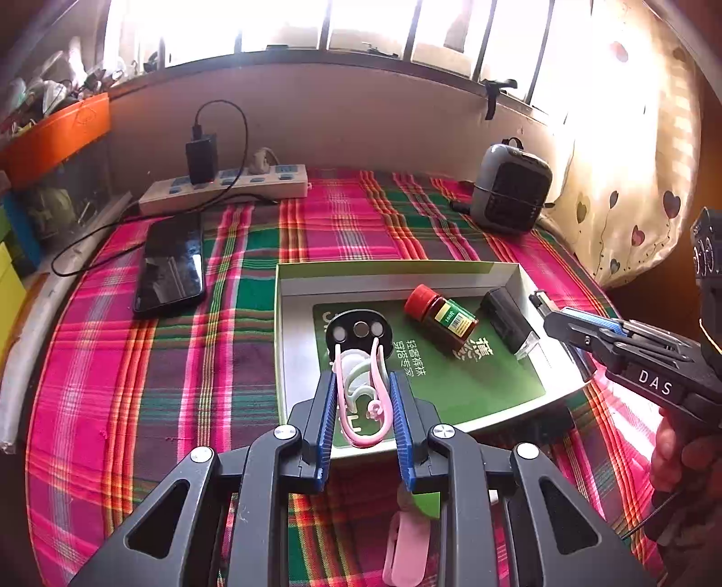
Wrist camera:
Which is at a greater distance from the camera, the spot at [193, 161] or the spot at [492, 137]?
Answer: The spot at [492, 137] is further.
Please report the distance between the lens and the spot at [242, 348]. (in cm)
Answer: I'd say 19.0 cm.
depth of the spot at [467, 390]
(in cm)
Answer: Roughly 19.2 cm.
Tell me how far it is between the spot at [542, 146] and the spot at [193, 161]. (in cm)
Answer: Roughly 67.6 cm in a straight line.
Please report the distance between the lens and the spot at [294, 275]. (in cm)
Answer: 21.6 cm.
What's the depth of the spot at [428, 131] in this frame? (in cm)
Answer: It's about 42.3 cm away.
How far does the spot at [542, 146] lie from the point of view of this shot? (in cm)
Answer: Approximately 44.9 cm.
